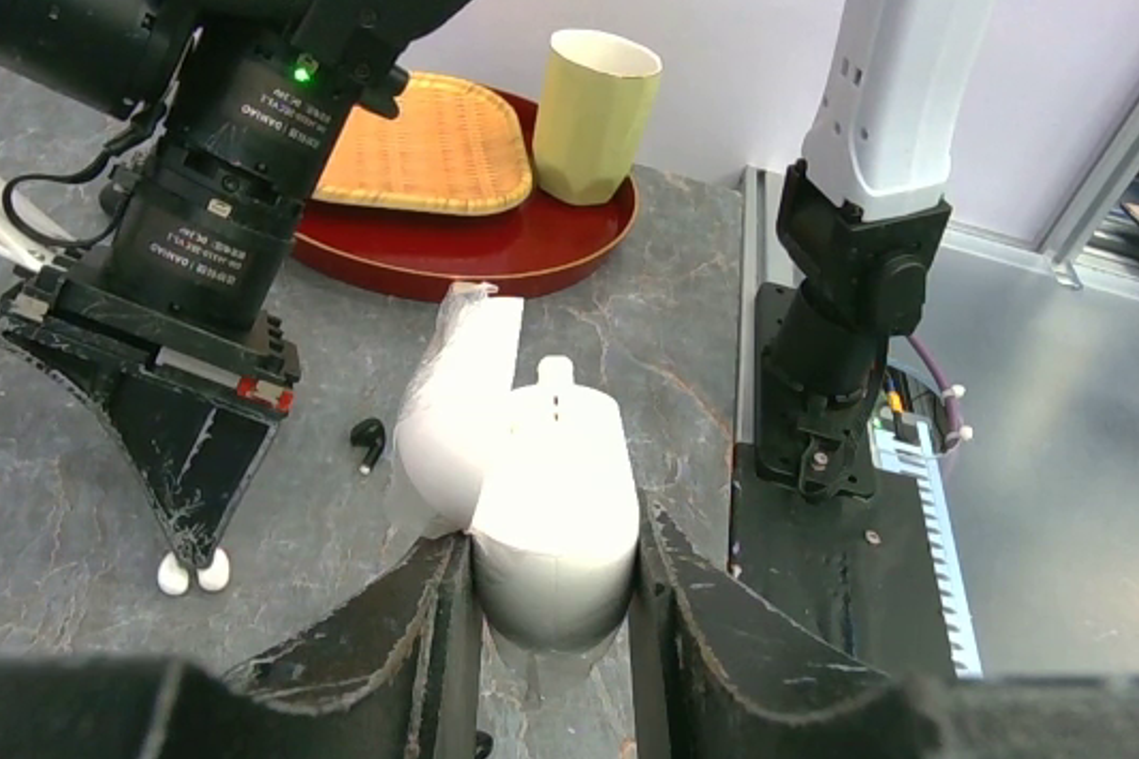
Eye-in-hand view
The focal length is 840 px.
How far is the woven mat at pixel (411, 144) from the pale yellow cup at pixel (597, 116)? Answer in a sentence. My estimate is 15.2 cm.
What's the physical length of the pale yellow cup? Answer in a sentence. It's 12.8 cm long.
what depth is the pale yellow cup at
Tell me briefly. Maybe 59.9 cm.
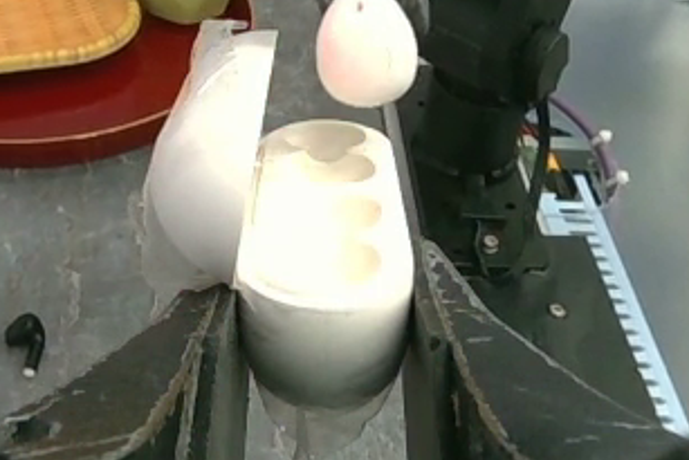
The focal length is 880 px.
what depth is the white charging case at
Tell me briefly. Maybe 11.9 cm.
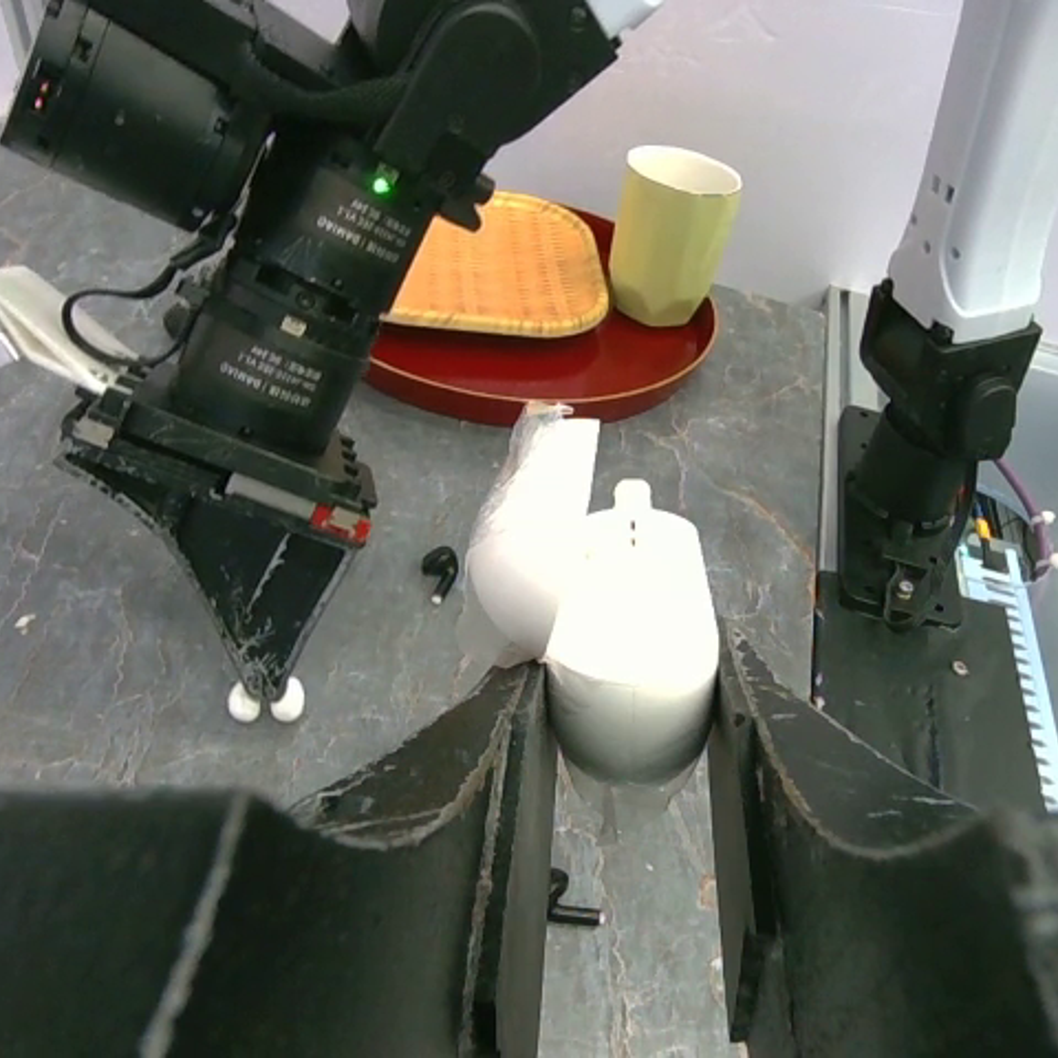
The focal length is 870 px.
what depth is the case at
Tell me briefly. Maybe 11.5 cm.
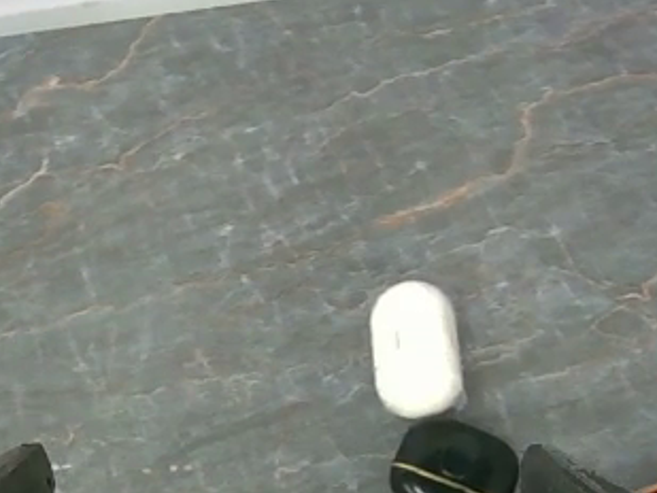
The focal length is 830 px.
what depth is the white pill-shaped capsule at
Tell me briefly. Maybe 37.9 cm.
